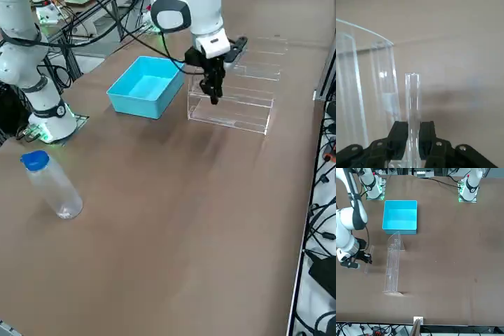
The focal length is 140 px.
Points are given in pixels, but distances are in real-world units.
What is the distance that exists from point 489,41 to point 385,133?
35.1 centimetres

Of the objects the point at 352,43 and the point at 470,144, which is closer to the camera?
the point at 470,144

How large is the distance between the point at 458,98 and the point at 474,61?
98mm

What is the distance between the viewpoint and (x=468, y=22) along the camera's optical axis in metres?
0.327

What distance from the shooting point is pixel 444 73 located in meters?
0.336

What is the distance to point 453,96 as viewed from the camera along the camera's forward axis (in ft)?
1.094

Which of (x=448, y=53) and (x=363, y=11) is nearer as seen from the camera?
(x=448, y=53)

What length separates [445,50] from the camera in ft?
1.099

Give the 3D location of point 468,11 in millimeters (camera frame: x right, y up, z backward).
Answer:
(118, 178, -326)

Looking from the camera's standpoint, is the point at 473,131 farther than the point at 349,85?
No

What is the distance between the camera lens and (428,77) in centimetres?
34.1

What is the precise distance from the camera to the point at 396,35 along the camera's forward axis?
1.150 feet

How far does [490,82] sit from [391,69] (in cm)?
24.9

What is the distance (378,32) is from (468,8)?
234 millimetres

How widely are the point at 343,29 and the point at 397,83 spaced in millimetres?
210

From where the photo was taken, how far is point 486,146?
1.060ft

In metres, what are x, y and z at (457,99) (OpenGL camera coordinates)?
(0.094, -0.039, -0.332)

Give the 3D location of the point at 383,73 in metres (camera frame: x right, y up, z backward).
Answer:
(-0.095, 0.028, -0.356)

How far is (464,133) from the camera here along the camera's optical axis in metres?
0.330

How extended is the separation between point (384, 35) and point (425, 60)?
0.415 feet

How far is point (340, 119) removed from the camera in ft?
1.226
